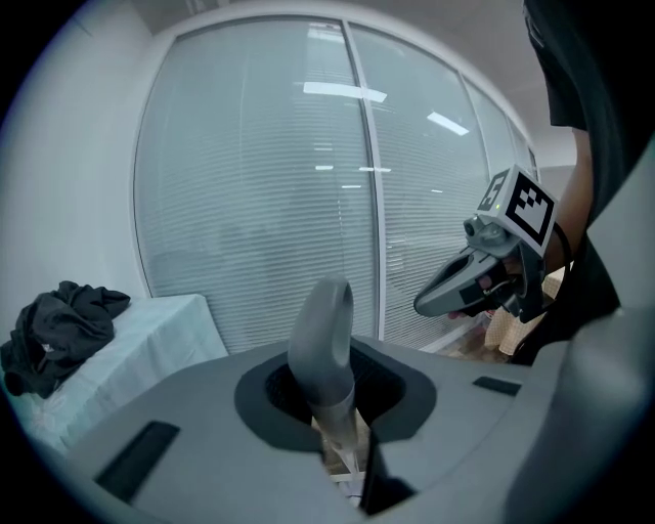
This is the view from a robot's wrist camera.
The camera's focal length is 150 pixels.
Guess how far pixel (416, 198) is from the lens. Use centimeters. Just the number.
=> 68.1
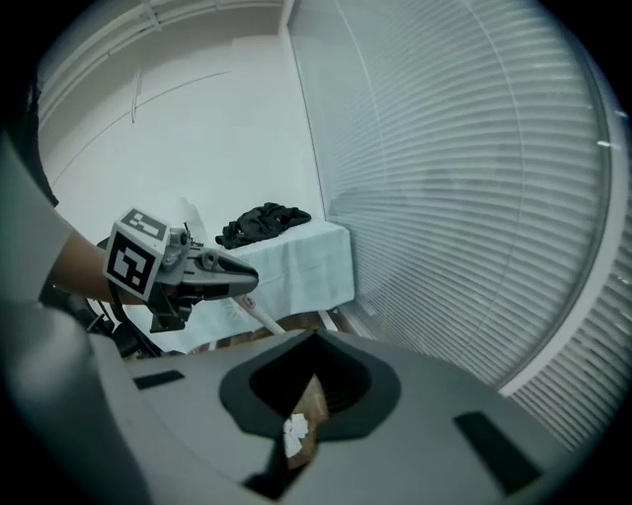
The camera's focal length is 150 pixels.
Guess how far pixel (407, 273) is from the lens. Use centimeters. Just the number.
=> 46.4
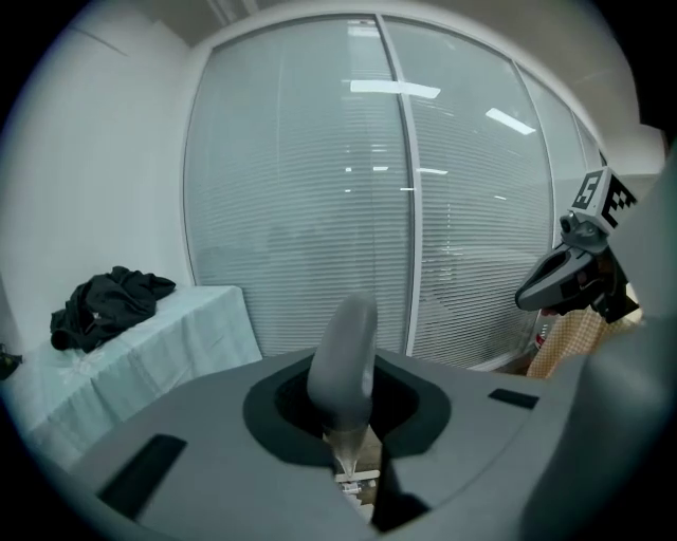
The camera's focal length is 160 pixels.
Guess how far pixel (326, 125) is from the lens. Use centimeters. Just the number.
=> 52.4
